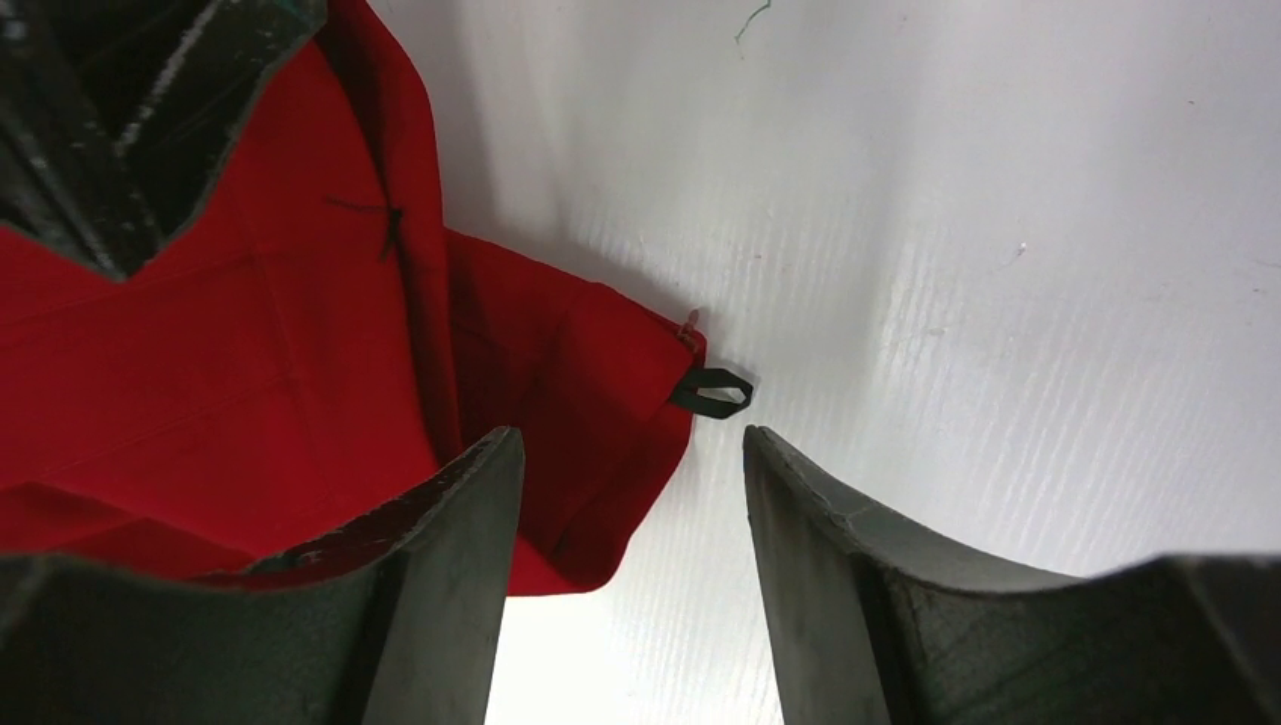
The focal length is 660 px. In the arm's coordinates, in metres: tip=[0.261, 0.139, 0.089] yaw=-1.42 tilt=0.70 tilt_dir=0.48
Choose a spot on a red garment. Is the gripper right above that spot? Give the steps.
Red garment: pixel (242, 391)
Going straight down, the gripper lands at: (688, 368)
Error right in the image ≈ -0.130 m
Error up in the image ≈ -0.004 m
Image right, in the arm's axes = (cos(yaw), sin(yaw)) = (cos(-1.42), sin(-1.42)) = (0.150, -0.989)
Image up, in the arm's axes = (-sin(yaw), cos(yaw)) = (0.989, 0.150)
Move = error right × image right + error up × image up = -0.130 × (0.150, -0.989) + (-0.004) × (0.989, 0.150) = (-0.023, 0.128) m
Goal = tip + move = (0.261, 0.139) + (-0.023, 0.128) = (0.238, 0.267) m
Length of the move = √((-0.023)² + 0.128²) = 0.130 m
Lined up (within 0.02 m)? 0.130 ≥ 0.02, so no
